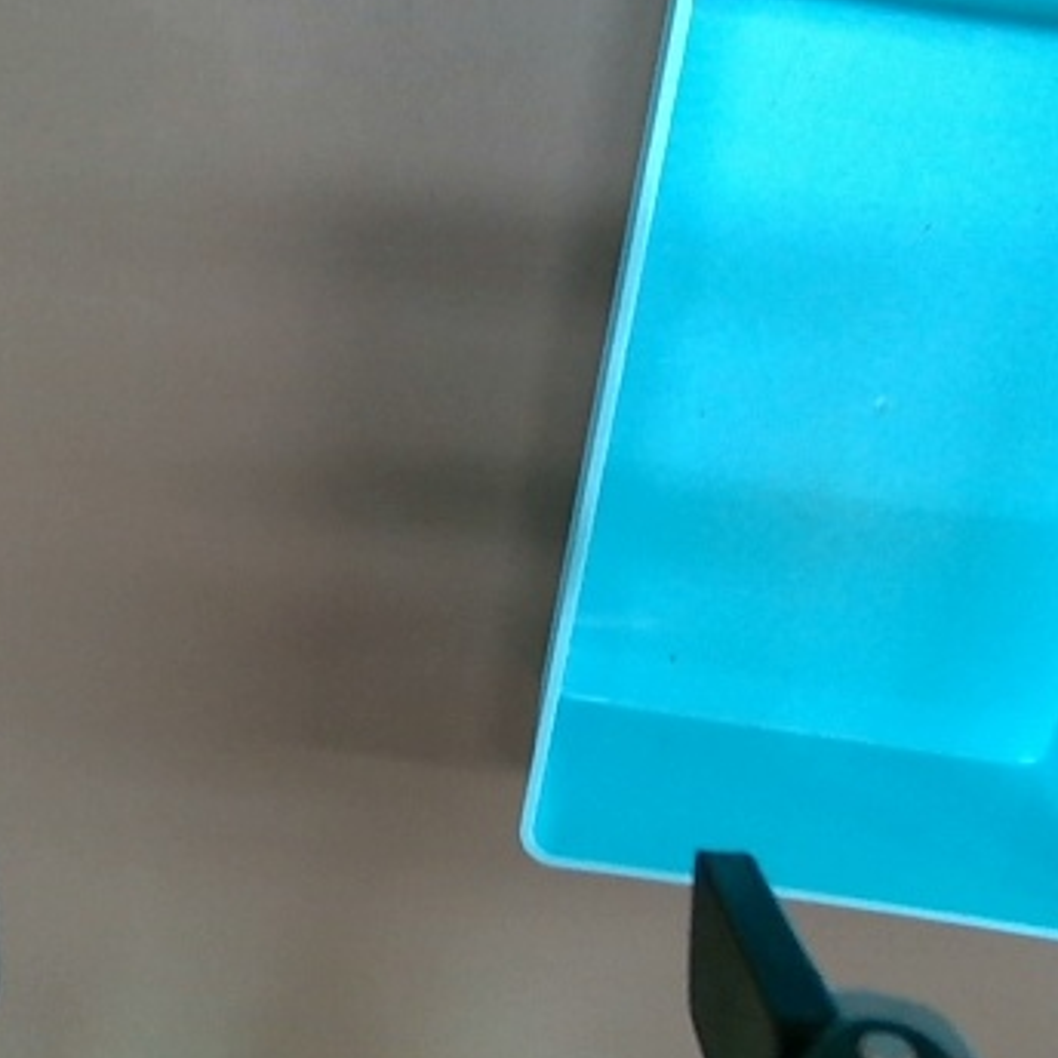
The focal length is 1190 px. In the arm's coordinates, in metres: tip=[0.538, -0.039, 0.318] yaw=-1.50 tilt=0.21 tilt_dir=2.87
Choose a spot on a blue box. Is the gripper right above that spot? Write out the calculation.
Blue box: at (1001, 413)
Spot straight below the gripper: (454, 345)
Error right in the image ≈ 0.216 m
Error up in the image ≈ -0.027 m
Image right, in the arm's axes = (cos(yaw), sin(yaw)) = (cos(-1.50), sin(-1.50)) = (0.071, -0.997)
Image up, in the arm's axes = (-sin(yaw), cos(yaw)) = (0.997, 0.071)
Move = error right · image right + error up · image up = 0.216 · (0.071, -0.997) + (-0.027) · (0.997, 0.071) = (-0.012, -0.217) m
Target = tip + move = (0.538, -0.039) + (-0.012, -0.217) = (0.526, -0.256) m
Distance to move = √((-0.012)² + (-0.217)²) = 0.217 m
Lined up (within 0.02 m)? 0.217 ≥ 0.02, so no
